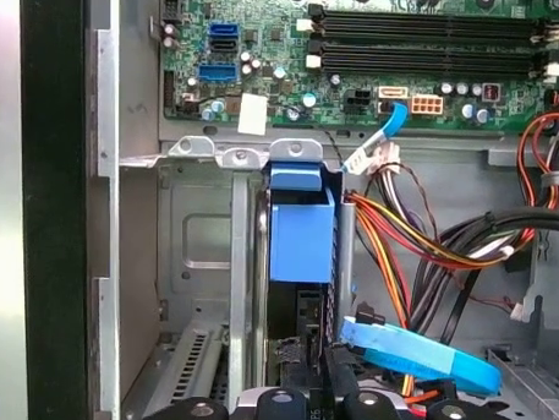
**Question:** For my depth test, please say which of the disk at column 301, row 236 and the point at column 149, row 316 is the farther object.
**Answer:** point at column 149, row 316

**Question:** Would you say the point at column 350, row 300 is behind the point at column 3, row 229, depth-wise, from the camera's view? Yes or no?
**Answer:** no

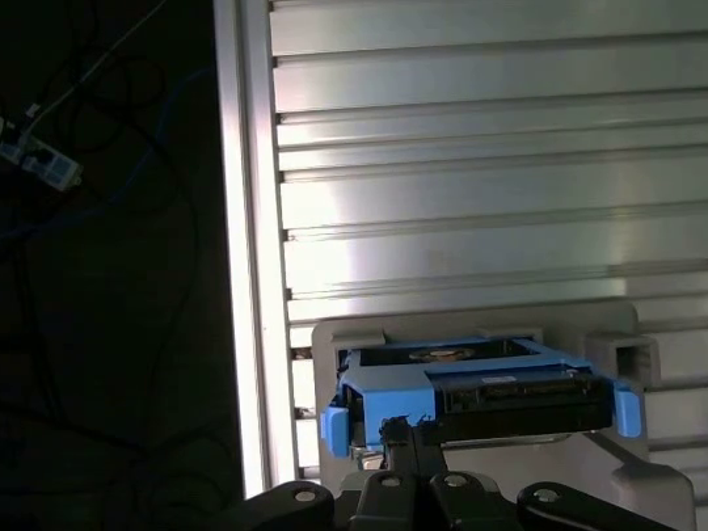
**Question:** For my depth test, please say which of the point at column 32, row 68 and the grey holder at column 614, row 485 is the farther object.
**Answer:** point at column 32, row 68

**Question:** Would you say the point at column 282, row 39 is behind the disk at column 509, row 393, depth-wise, from the camera's view? Yes or no?
**Answer:** yes

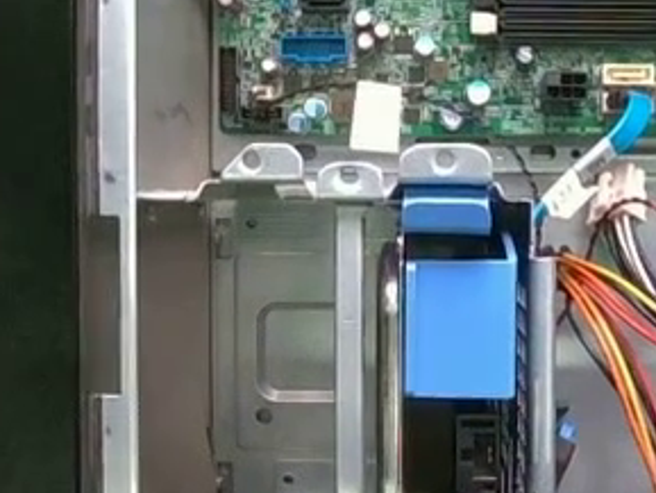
**Question:** For my depth test, please say which of the disk at column 459, row 326 and the point at column 364, row 26 is the farther object.
**Answer:** point at column 364, row 26

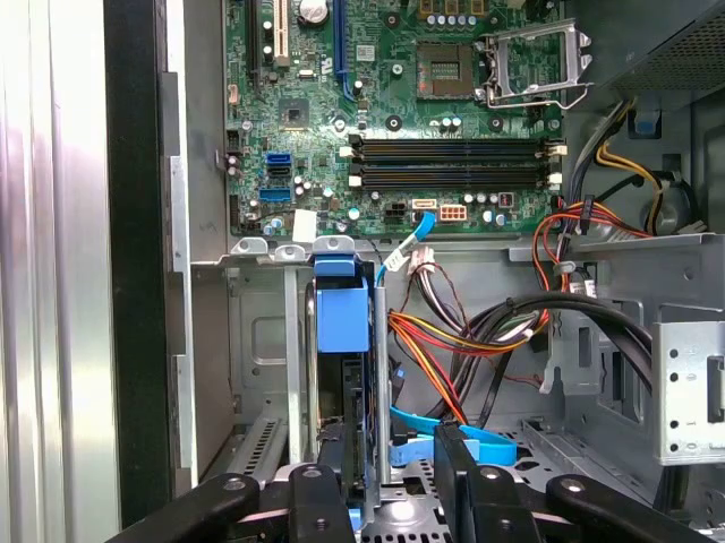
**Question:** For my depth test, please say which of the disk at column 340, row 311 and the point at column 493, row 220 is the farther object.
**Answer:** point at column 493, row 220

